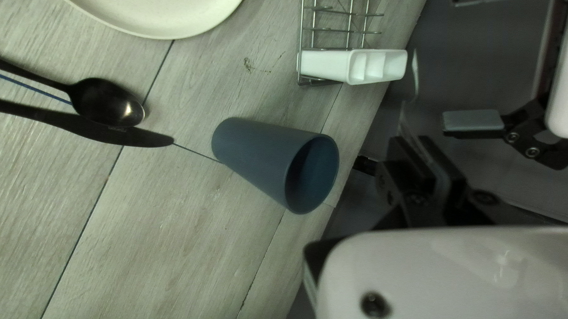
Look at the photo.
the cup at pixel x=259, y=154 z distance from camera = 32.4 cm
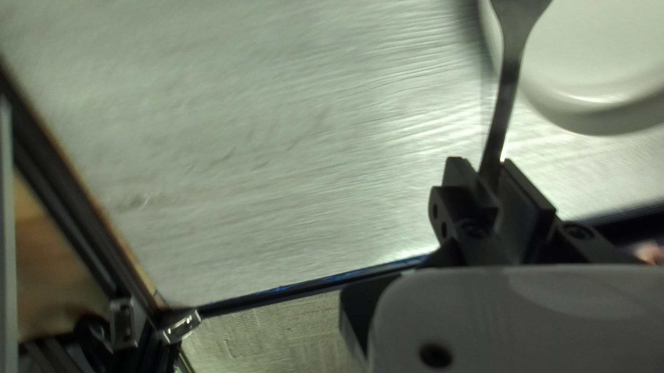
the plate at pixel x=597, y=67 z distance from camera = 27.7 cm
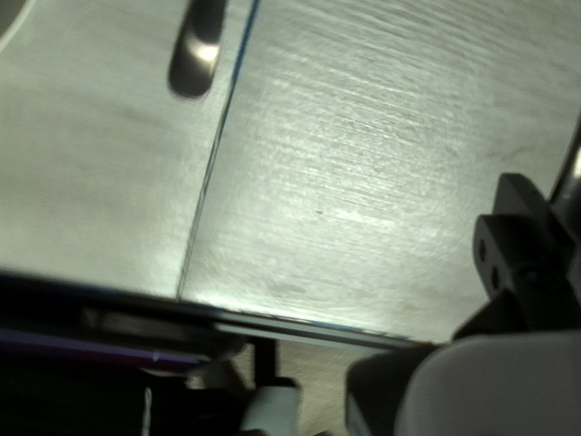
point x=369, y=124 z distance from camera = 27.8 cm
